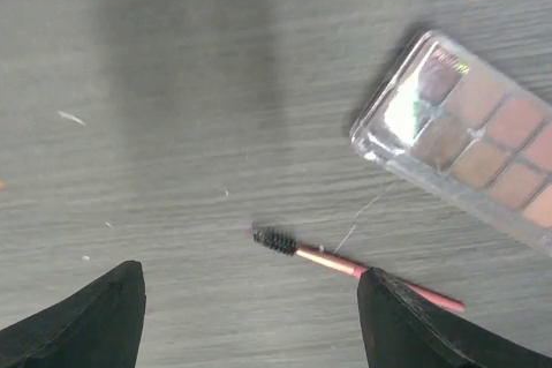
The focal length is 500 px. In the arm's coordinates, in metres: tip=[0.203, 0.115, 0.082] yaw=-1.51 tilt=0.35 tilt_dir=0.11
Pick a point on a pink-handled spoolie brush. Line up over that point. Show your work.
Pink-handled spoolie brush: pixel (281, 242)
Spot straight below the gripper: (255, 174)
Gap right in the image ≈ 0.012 m
Gap up in the image ≈ -0.036 m
Image right, in the arm's axes = (cos(yaw), sin(yaw)) = (cos(-1.51), sin(-1.51)) = (0.061, -0.998)
Image up, in the arm's axes = (-sin(yaw), cos(yaw)) = (0.998, 0.061)
Move = gap right × image right + gap up × image up = 0.012 × (0.061, -0.998) + (-0.036) × (0.998, 0.061) = (-0.035, -0.014) m
Target = tip + move = (0.203, 0.115) + (-0.035, -0.014) = (0.168, 0.101) m
Length of the move = √((-0.035)² + (-0.014)²) = 0.038 m
Already lined up (within 0.02 m)? 0.038 ≥ 0.02, so no
